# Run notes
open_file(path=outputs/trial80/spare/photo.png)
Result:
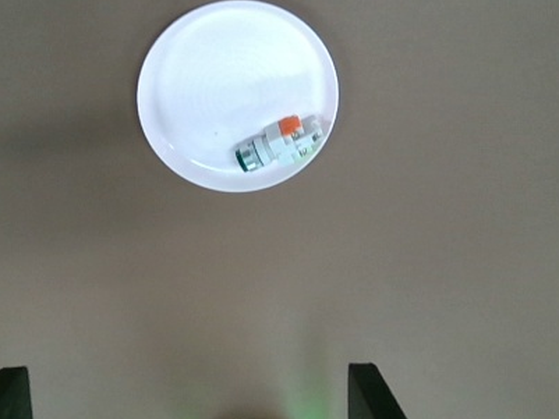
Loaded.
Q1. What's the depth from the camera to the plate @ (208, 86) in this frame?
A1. 49.0 cm.

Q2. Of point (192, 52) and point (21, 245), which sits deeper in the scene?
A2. Point (21, 245).

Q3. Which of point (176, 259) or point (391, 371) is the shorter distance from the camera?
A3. Point (176, 259).

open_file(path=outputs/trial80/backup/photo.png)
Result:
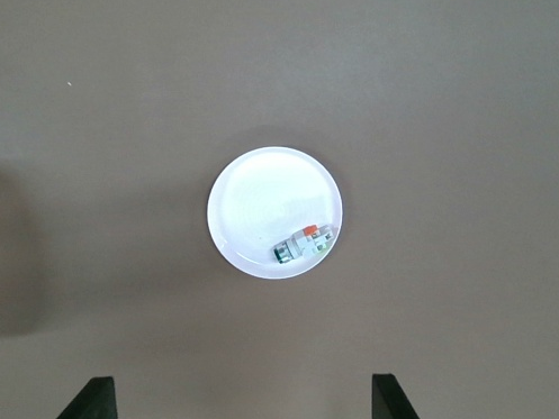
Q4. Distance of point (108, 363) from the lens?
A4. 64.2 cm.

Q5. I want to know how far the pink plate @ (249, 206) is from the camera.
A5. 60.3 cm.

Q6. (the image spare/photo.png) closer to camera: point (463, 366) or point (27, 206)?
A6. Point (27, 206).

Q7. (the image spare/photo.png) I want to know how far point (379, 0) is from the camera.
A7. 47.3 cm.

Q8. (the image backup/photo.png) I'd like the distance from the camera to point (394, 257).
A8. 62.9 cm.

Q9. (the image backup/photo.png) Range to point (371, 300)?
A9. 64.0 cm.

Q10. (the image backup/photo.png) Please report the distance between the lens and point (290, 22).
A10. 56.3 cm.

